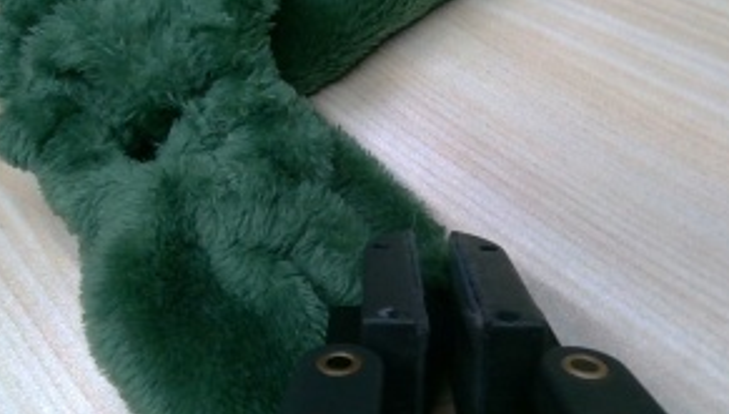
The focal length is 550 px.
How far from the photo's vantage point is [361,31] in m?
0.151

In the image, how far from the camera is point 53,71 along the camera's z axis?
109 millimetres

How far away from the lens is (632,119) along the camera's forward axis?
13.1 cm

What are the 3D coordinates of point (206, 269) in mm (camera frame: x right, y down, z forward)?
(-27, 11, 93)

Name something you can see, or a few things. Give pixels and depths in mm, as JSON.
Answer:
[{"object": "fleece", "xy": [184, 186], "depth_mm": 98}]

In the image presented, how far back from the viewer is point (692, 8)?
14.3cm

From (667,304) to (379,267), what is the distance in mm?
67

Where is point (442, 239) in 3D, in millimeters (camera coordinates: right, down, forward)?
(15, 6, 104)

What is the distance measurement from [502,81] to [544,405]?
0.320 feet

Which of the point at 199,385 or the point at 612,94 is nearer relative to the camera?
the point at 199,385

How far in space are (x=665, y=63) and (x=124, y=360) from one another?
0.453 feet

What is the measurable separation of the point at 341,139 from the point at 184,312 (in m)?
0.056

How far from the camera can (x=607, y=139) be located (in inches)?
5.11

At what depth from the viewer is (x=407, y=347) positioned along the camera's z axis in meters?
0.071

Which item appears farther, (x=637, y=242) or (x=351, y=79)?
(x=351, y=79)

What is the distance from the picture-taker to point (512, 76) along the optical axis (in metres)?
0.142

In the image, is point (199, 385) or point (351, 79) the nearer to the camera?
point (199, 385)

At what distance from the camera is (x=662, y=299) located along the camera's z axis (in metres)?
0.111
